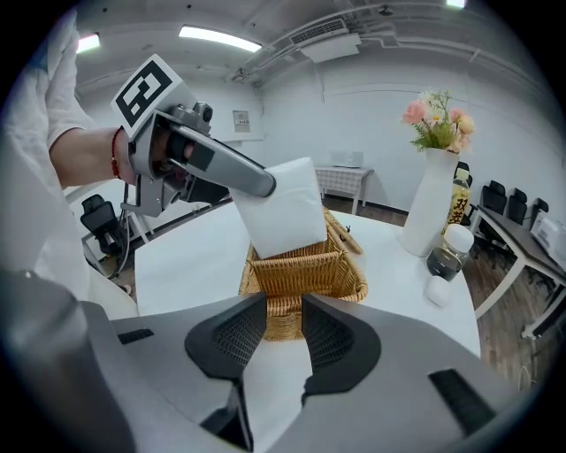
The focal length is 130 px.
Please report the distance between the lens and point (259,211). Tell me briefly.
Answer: 13.0 cm or so.
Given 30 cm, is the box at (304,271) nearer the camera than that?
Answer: Yep.
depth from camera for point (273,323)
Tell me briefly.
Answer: 11.4 cm or so.
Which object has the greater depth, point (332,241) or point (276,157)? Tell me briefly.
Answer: It would be point (276,157).
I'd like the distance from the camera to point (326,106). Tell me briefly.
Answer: Maybe 195.3 cm.
